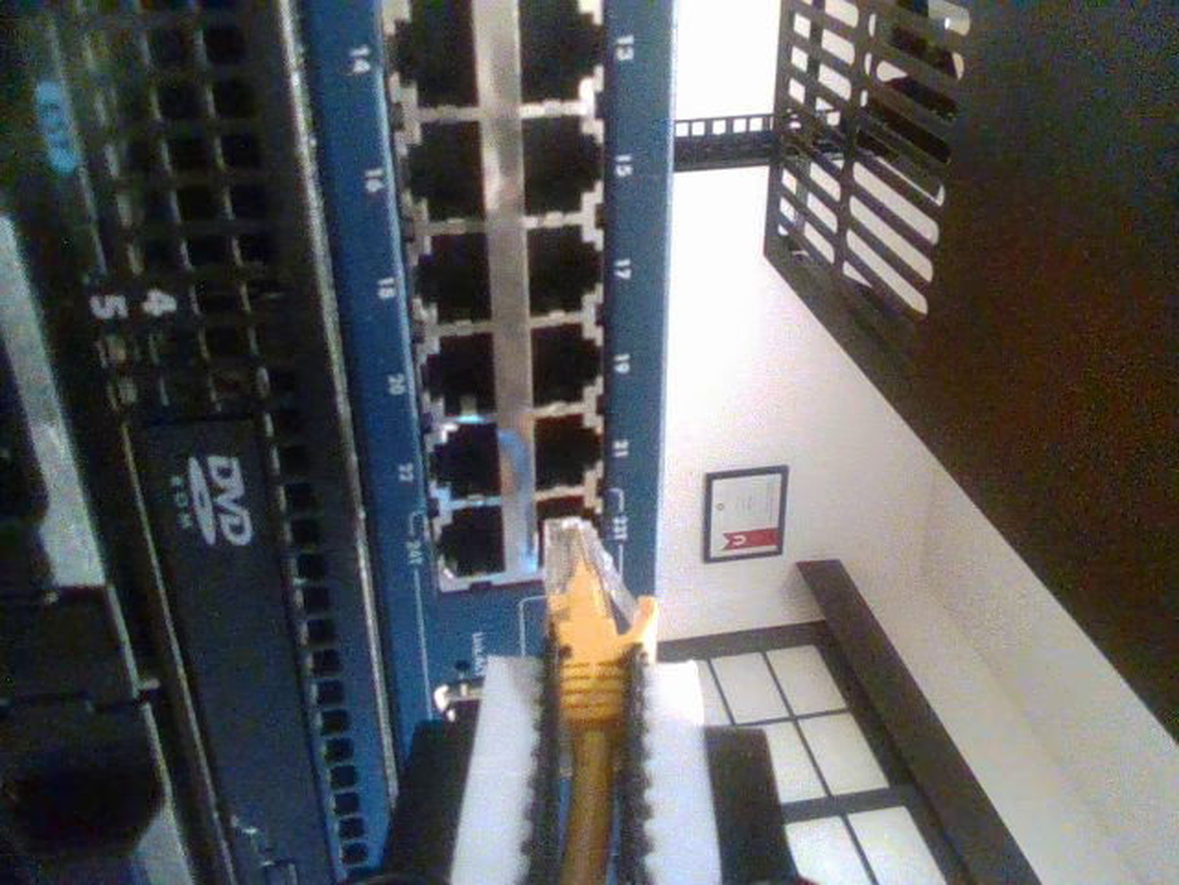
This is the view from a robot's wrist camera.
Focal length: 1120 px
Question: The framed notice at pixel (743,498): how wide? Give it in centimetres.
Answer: 25.8 cm.

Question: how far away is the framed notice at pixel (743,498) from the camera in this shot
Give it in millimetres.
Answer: 3478 mm.

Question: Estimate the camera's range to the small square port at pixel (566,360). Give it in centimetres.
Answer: 15.5 cm.

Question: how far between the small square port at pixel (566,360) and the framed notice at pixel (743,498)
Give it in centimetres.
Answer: 335.8 cm.

